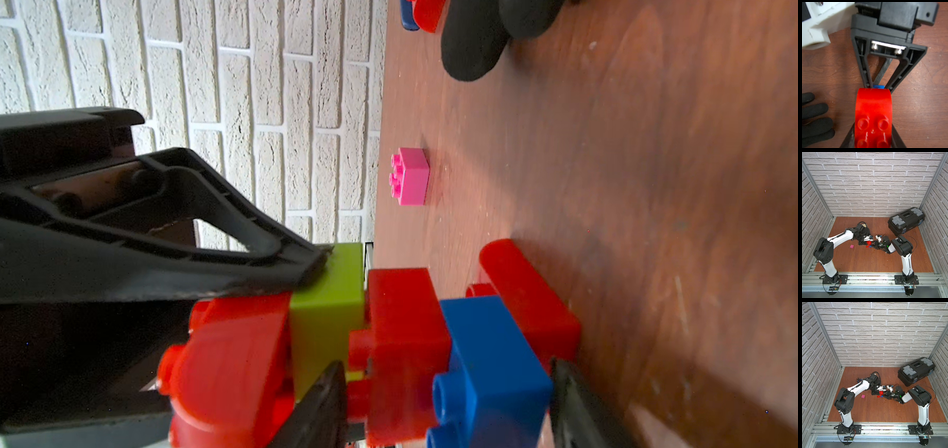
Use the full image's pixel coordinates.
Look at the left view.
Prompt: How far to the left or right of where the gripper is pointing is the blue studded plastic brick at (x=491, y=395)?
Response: 8 mm right

